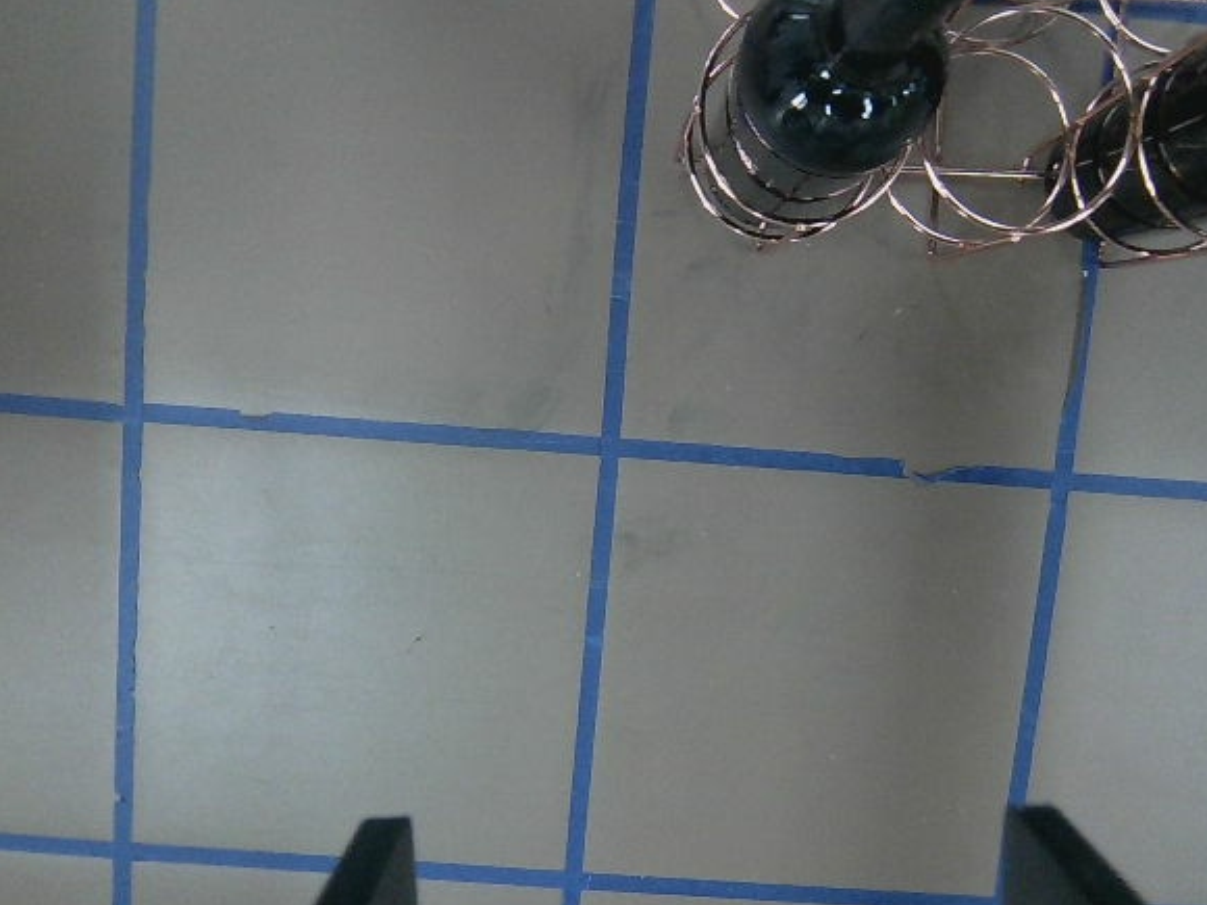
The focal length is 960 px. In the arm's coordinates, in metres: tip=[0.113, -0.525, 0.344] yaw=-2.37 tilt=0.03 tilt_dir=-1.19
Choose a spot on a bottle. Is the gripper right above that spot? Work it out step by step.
Bottle: pixel (837, 82)
Spot straight below the gripper: (649, 543)
Error right in the picture ≈ 0.057 m
Error up in the picture ≈ 0.173 m
Picture right, in the arm's axes = (cos(yaw), sin(yaw)) = (cos(-2.37), sin(-2.37)) = (-0.717, -0.697)
Picture up, in the arm's axes = (-sin(yaw), cos(yaw)) = (0.697, -0.717)
Move = error right * picture right + error up * picture up = 0.057 * (-0.717, -0.697) + 0.173 * (0.697, -0.717) = (0.080, -0.164) m
Goal = tip + move = (0.113, -0.525) + (0.080, -0.164) = (0.193, -0.689) m
Length of the move = sqrt(0.080^2 + (-0.164)^2) = 0.182 m
Lined up (within 0.02 m)? 0.182 >= 0.02, so no
